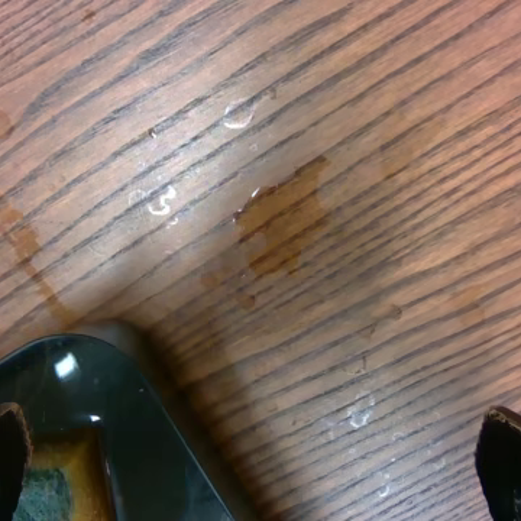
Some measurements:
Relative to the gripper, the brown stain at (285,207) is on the right.
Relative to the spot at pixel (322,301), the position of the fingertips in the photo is lower.
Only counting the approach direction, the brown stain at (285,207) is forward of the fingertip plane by 9.2 centimeters.
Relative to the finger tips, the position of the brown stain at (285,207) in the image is higher.
